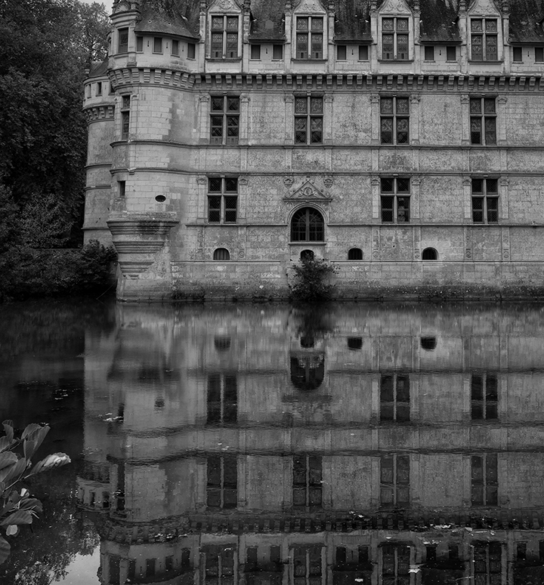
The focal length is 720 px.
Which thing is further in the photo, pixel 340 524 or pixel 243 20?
pixel 243 20

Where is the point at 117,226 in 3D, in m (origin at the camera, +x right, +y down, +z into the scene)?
(-6.46, -2.77, 31.06)

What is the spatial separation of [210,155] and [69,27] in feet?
58.5

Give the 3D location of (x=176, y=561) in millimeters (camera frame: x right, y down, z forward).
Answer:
(-651, 1844, 4883)

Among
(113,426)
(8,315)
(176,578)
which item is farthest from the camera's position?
(8,315)

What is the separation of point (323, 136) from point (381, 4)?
639cm

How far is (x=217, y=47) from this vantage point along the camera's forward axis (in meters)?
32.2

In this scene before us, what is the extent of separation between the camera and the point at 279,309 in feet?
91.2

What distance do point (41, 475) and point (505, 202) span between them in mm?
28192

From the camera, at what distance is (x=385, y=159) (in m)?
31.9

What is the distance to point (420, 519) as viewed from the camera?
18.4 feet

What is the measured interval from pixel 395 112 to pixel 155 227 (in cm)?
1168

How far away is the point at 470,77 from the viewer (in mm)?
31653

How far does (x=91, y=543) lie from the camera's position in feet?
17.5

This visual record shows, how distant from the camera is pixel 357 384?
11398mm

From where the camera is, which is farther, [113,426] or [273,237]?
[273,237]

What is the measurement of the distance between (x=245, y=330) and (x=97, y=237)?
2226cm

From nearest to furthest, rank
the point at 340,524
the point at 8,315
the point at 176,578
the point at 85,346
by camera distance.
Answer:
the point at 176,578, the point at 340,524, the point at 85,346, the point at 8,315

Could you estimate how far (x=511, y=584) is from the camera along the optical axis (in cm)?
431

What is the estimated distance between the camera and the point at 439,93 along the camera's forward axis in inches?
1257

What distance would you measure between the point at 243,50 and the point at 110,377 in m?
23.0

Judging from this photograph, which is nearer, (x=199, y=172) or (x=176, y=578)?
(x=176, y=578)

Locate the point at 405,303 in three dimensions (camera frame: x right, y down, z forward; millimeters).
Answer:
(5668, 455, 30217)
